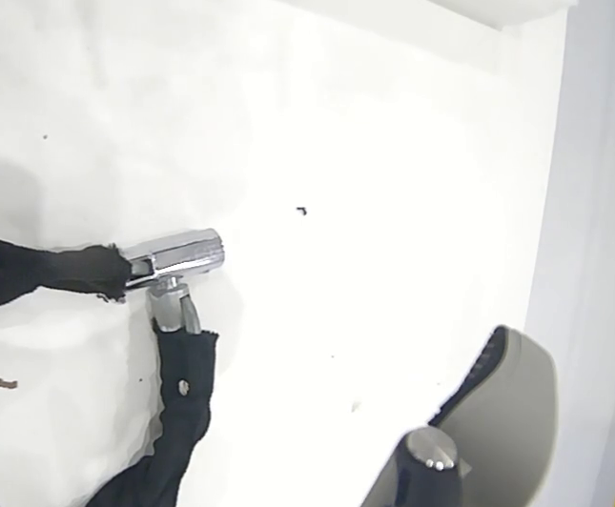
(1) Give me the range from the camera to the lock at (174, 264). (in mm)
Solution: The camera is 192 mm from the lock at (174, 264).
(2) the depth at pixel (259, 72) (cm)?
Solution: 22.7 cm from the camera.
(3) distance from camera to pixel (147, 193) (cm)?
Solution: Estimated at 19.5 cm.
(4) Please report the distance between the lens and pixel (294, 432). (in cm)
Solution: Roughly 26.3 cm.
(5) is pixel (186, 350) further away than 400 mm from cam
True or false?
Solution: False.
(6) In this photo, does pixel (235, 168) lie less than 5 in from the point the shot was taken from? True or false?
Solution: False.
